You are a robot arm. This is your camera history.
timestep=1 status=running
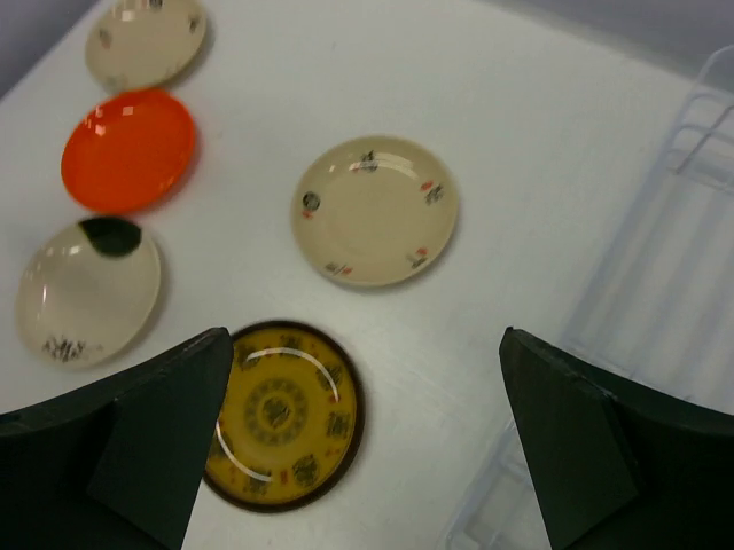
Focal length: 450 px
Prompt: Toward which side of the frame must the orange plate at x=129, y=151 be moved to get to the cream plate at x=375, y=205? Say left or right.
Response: right

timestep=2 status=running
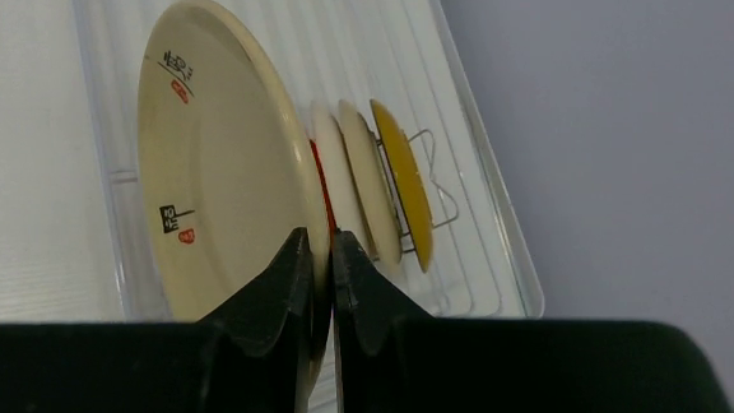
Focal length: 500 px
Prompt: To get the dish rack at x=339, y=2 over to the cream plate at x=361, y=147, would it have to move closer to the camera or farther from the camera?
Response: closer

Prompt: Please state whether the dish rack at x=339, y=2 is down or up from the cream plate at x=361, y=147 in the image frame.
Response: up

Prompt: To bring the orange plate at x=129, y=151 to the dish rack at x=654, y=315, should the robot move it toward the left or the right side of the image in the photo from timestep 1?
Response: right

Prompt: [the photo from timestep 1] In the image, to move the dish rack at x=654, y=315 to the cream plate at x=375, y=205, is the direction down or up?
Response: up

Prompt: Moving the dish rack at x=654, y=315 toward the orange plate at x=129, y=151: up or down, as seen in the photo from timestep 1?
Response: up

